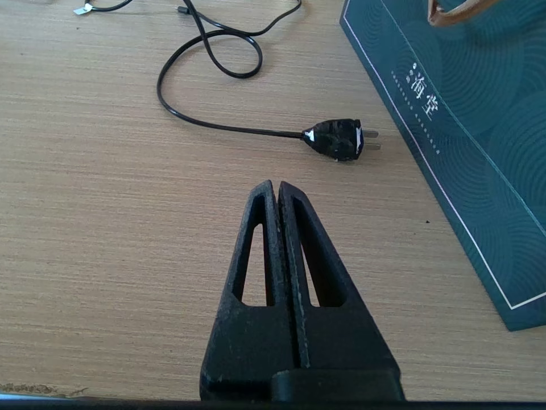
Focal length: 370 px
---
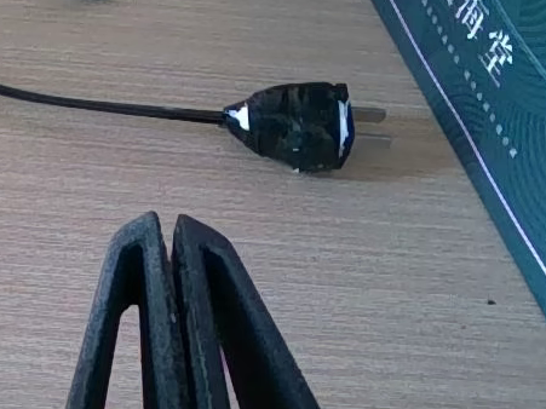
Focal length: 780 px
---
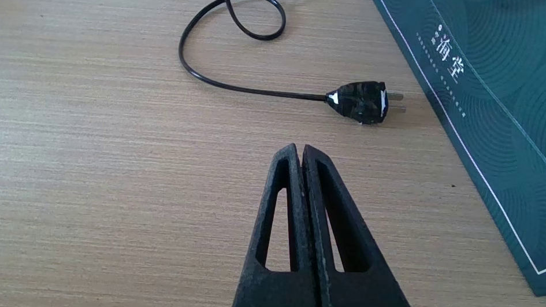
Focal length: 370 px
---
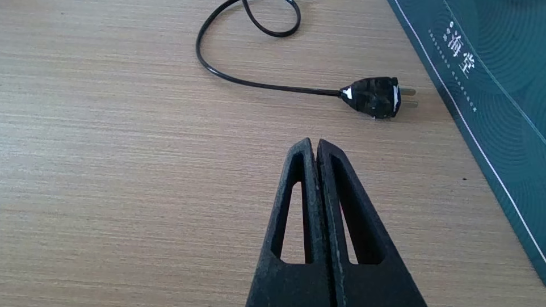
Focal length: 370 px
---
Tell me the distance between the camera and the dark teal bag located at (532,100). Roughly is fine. 0.21 metres
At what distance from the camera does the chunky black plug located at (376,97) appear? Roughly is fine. 0.27 metres
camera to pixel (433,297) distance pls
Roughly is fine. 0.21 metres
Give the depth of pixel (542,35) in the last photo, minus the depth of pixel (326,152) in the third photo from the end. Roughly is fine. -0.09 metres
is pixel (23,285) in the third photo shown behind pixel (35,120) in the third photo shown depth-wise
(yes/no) no
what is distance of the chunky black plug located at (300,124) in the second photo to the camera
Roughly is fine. 0.28 metres
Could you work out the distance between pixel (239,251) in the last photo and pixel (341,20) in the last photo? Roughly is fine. 0.23 metres
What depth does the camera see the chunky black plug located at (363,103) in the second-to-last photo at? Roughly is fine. 0.27 metres
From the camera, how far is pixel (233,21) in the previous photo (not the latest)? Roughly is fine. 0.34 metres
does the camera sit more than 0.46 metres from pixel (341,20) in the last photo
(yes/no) no
